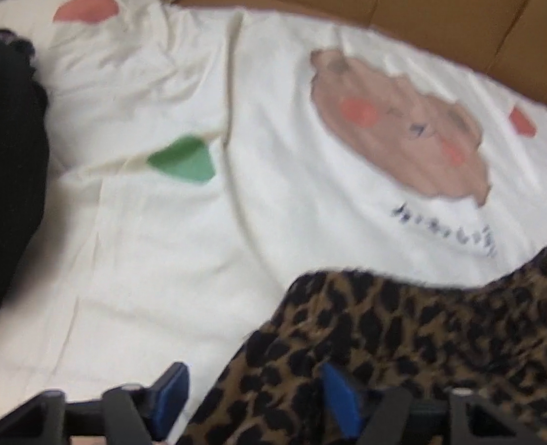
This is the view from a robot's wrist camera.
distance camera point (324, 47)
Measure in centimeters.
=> Estimated at 36 cm.
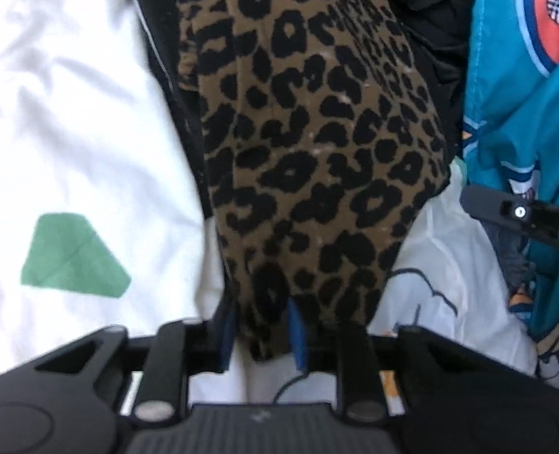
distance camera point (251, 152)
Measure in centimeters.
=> Estimated at 17 cm.
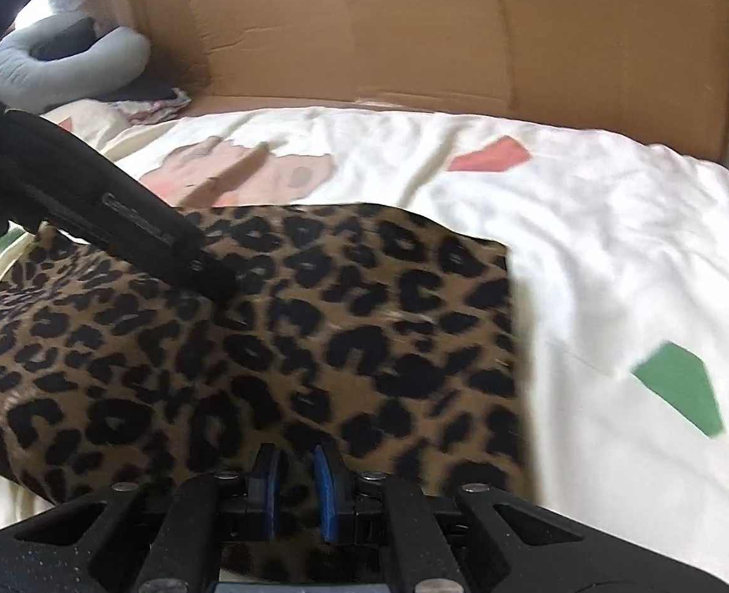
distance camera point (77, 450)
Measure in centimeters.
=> Estimated at 16 cm.
